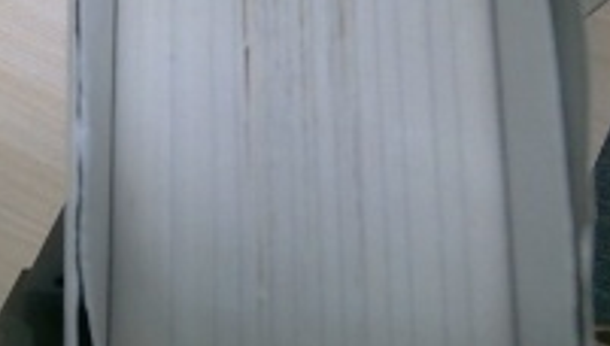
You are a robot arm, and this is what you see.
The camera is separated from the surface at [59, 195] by 26.5 centimeters.
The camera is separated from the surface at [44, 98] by 27.1 centimeters.
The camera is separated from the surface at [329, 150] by 7.2 centimeters.
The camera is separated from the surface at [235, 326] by 6.8 centimeters.
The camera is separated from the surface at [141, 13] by 7.2 centimeters.
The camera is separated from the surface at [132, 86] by 7.1 centimeters.
